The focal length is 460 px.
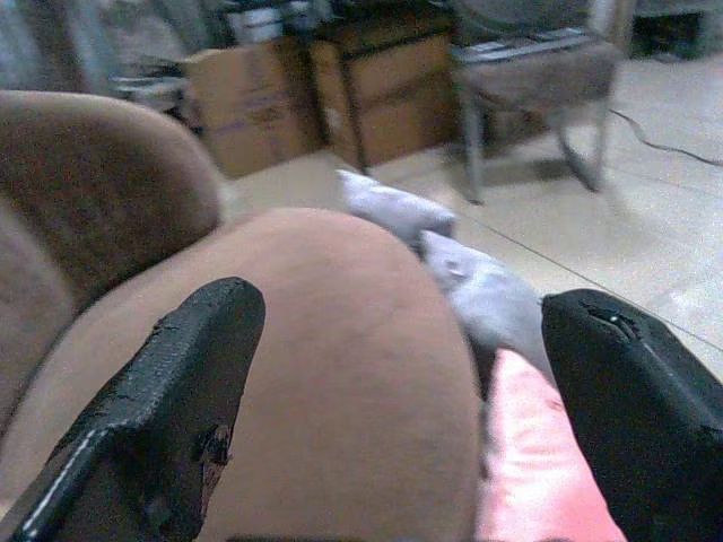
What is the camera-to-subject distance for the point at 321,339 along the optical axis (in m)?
0.459

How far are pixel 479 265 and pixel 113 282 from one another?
0.557m

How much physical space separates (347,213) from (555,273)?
60.2 cm

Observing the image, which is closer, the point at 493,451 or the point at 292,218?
the point at 493,451

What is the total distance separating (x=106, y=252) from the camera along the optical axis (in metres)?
0.708

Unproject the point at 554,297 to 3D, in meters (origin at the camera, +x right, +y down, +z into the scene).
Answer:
(0.041, 0.005, 0.099)

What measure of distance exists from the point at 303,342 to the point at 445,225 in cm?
34.6

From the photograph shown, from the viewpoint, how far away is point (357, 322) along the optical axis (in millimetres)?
475

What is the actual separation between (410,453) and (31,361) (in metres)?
0.486

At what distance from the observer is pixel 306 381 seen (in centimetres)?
42.1

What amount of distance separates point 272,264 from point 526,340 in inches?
12.87

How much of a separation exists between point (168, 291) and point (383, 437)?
0.390m

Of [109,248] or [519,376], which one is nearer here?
[519,376]

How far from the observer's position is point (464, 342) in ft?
1.630

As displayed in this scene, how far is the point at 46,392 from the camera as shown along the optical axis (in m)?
0.519

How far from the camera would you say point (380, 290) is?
525mm

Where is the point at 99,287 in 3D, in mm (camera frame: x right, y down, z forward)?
(-400, 22, 706)

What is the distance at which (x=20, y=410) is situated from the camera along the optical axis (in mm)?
509

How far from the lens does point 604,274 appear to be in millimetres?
1073

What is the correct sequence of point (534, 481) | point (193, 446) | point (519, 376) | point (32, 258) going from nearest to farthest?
point (193, 446)
point (534, 481)
point (519, 376)
point (32, 258)

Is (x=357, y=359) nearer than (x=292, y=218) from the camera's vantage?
Yes

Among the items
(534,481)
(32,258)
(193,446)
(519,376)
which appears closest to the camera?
(193,446)

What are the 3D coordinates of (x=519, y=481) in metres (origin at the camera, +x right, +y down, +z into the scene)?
(0.128, 0.171, 0.379)
